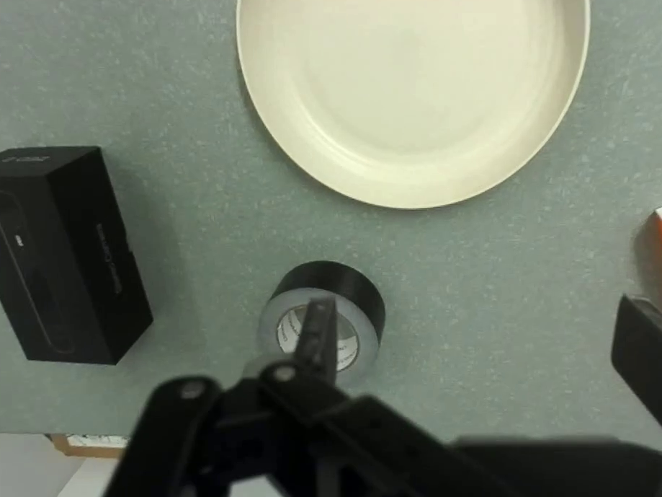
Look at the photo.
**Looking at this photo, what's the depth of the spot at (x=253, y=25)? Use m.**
0.409 metres

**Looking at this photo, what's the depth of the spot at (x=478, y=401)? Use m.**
0.557 metres

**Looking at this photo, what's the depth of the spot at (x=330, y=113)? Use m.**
0.442 metres

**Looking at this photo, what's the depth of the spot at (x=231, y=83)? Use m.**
0.457 metres

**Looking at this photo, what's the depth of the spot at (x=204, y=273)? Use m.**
0.560 metres

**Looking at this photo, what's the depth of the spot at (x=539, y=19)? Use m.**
0.368 metres

